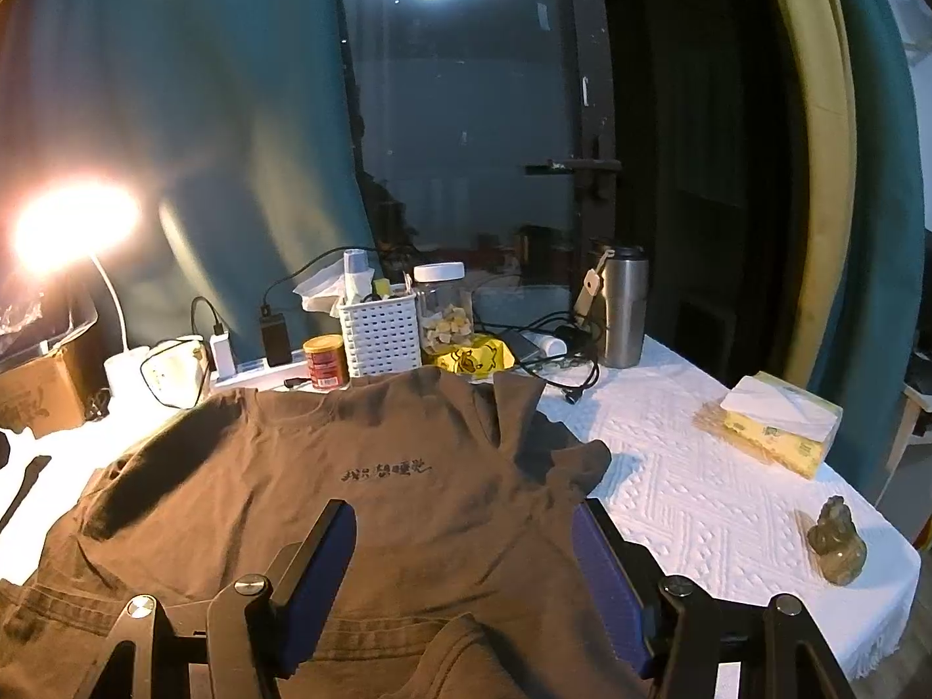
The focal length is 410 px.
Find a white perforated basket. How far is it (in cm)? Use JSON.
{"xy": [382, 340], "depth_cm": 49.4}
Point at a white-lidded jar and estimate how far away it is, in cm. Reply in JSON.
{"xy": [443, 298], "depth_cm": 49.9}
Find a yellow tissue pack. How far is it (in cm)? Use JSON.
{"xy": [798, 453], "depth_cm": 28.4}
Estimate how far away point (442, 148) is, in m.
0.540
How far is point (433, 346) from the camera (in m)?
0.511
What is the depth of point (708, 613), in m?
0.060
